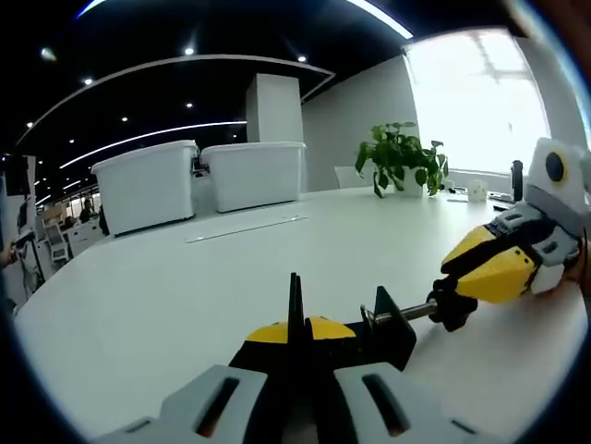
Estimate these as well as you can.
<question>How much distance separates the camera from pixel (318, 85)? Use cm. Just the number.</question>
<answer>329.3</answer>
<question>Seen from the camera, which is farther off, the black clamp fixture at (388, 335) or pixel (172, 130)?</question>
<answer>pixel (172, 130)</answer>
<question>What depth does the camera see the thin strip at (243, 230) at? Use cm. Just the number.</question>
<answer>42.0</answer>
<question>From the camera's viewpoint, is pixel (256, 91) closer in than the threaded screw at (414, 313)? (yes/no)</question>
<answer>No</answer>
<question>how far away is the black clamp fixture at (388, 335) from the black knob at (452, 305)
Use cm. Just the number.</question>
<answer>4.4</answer>
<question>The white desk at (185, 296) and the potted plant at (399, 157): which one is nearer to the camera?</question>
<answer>white desk</answer>
